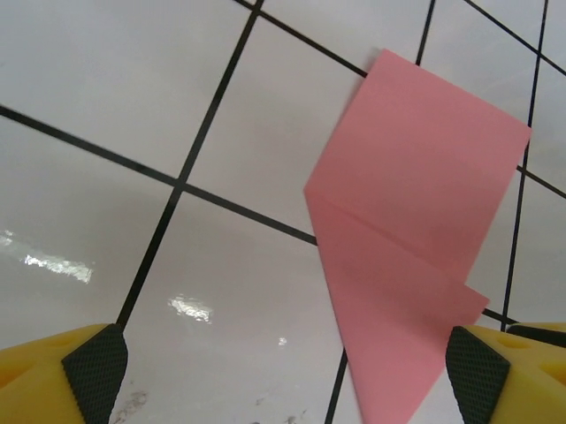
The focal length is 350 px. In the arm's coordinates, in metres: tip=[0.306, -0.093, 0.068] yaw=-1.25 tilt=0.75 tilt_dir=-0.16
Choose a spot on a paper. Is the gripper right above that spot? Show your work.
Paper: at (405, 189)
Where the gripper would land: (230, 318)
Gap right in the image ≈ 0.097 m
Gap up in the image ≈ 0.066 m
Image right, in the arm's axes = (cos(yaw), sin(yaw)) = (cos(-1.25), sin(-1.25)) = (0.315, -0.949)
Image up, in the arm's axes = (-sin(yaw), cos(yaw)) = (0.949, 0.315)
Move = gap right * image right + gap up * image up = 0.097 * (0.315, -0.949) + 0.066 * (0.949, 0.315) = (0.093, -0.071) m
Target = tip + move = (0.306, -0.093) + (0.093, -0.071) = (0.399, -0.164) m
Length of the move = sqrt(0.093^2 + (-0.071)^2) = 0.117 m
Lined up (within 0.02 m)? 0.117 >= 0.02, so no
